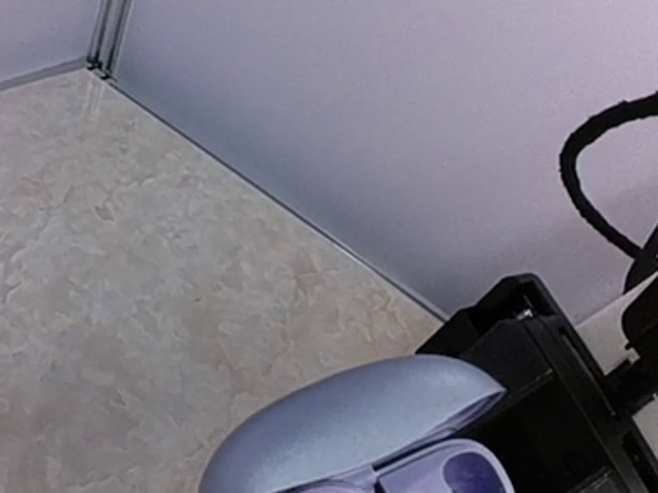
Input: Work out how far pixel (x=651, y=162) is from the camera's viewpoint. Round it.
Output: Around 55 cm.
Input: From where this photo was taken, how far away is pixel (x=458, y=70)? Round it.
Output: Around 61 cm.
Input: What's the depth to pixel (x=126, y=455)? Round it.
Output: Around 39 cm.
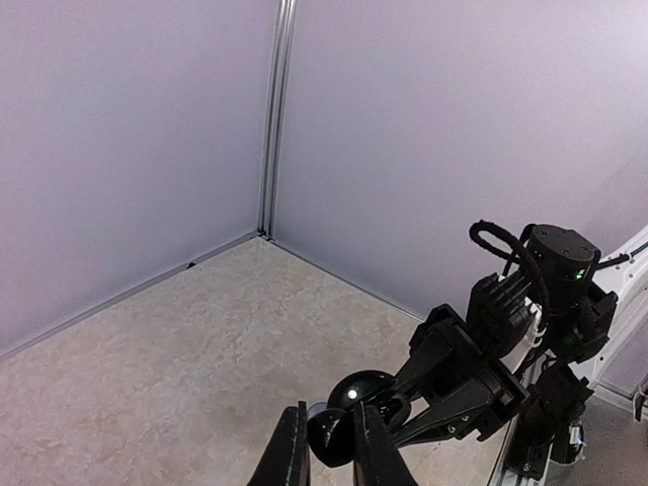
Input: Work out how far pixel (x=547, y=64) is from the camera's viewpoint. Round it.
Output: Around 47 cm.
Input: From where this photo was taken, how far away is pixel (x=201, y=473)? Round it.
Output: Around 37 cm.
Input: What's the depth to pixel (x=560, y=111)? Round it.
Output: Around 48 cm.
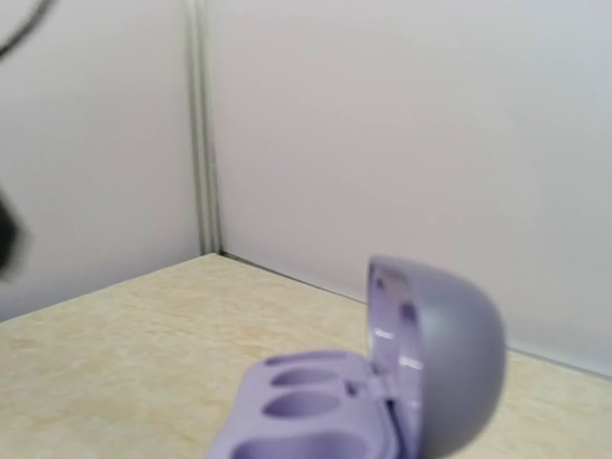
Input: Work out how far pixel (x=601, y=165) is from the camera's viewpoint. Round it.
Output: Around 47 cm.
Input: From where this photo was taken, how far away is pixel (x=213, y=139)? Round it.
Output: Around 92 cm.
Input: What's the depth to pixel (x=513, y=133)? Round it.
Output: Around 54 cm.
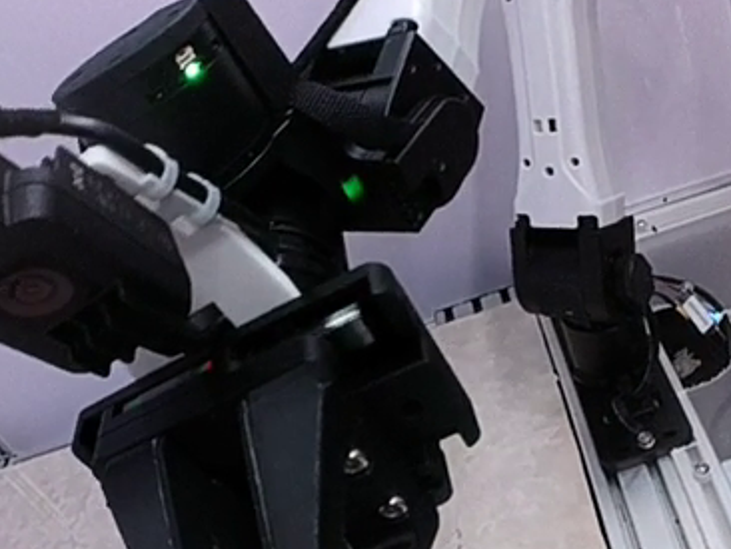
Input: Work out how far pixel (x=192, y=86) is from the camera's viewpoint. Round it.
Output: Around 21 cm.
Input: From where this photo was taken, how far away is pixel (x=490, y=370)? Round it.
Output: Around 59 cm.
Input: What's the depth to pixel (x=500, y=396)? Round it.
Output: Around 56 cm.
